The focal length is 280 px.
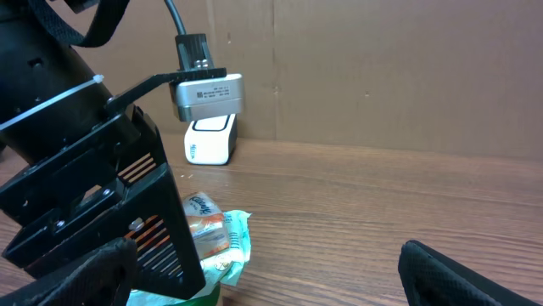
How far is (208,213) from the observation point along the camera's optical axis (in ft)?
0.636

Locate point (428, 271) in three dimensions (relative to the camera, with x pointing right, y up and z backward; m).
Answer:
(0.046, -0.034, -0.078)

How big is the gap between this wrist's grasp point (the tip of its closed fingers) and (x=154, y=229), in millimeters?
67

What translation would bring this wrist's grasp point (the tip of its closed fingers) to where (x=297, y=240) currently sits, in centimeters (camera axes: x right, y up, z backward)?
(3.7, -8.0, -26.2)

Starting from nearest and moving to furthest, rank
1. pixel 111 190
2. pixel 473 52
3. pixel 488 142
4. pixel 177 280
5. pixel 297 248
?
pixel 111 190, pixel 177 280, pixel 297 248, pixel 473 52, pixel 488 142

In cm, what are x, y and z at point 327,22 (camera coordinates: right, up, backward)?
(11.3, 24.7, -52.5)

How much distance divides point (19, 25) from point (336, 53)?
19.88 inches

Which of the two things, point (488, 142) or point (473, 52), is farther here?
point (488, 142)

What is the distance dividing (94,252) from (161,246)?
0.064 metres

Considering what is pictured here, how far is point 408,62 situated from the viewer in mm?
515

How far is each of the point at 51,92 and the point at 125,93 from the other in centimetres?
3.2

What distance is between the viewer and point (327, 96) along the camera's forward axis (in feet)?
1.913

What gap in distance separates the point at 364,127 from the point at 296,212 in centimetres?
28.2

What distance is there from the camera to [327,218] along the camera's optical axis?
392mm

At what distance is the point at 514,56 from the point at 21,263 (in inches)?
26.14

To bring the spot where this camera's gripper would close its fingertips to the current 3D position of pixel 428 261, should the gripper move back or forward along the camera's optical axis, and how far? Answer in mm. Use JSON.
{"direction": "back", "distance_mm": 17}

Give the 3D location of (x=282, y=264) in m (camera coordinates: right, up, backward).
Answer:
(0.015, -0.132, -0.322)

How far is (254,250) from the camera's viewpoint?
34.3 centimetres

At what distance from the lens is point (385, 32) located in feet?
1.658

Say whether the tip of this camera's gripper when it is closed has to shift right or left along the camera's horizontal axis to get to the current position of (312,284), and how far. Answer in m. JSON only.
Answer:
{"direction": "right", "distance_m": 0.047}

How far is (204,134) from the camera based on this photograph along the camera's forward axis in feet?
1.765

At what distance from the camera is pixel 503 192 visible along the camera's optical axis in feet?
1.428

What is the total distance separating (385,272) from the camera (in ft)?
1.004

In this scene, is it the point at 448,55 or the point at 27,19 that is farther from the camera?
the point at 448,55

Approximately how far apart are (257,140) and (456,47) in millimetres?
431

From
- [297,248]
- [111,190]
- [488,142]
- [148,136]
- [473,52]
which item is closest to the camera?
[111,190]

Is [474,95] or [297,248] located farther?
[474,95]
